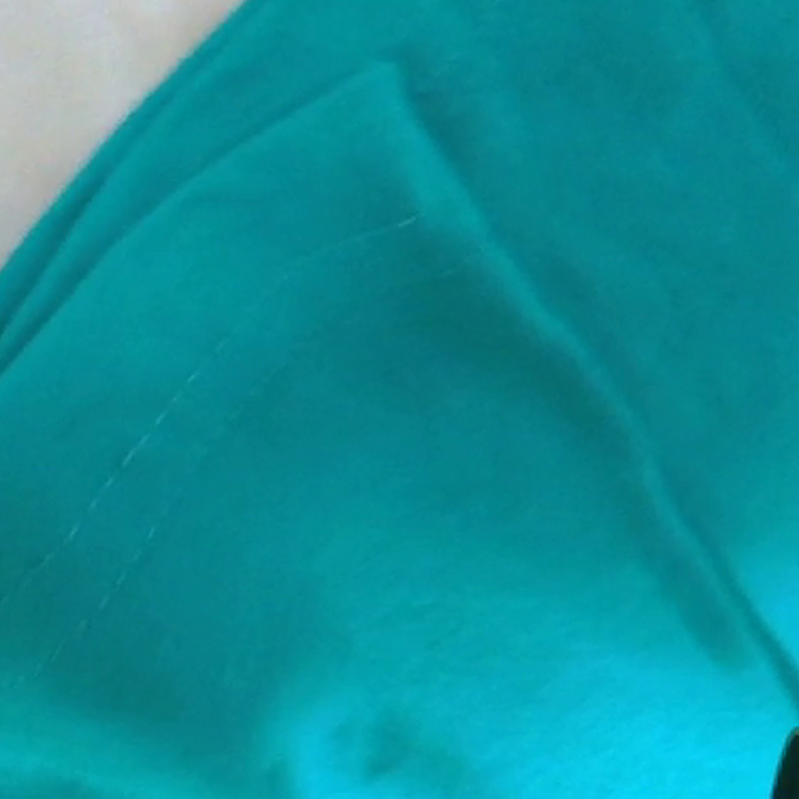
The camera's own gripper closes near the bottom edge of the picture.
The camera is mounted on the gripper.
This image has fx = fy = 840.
Question: Forward gap along the gripper's pointing direction between gripper tips and the teal cloth at pixel [386, 516] (centimetres)? No need to be exact.
Answer: 2 centimetres

Question: From the hand camera, give the teal cloth at pixel [386, 516]'s vertical offset from the gripper centerline. [centimetres] No need to be exact.
Answer: 2 centimetres up

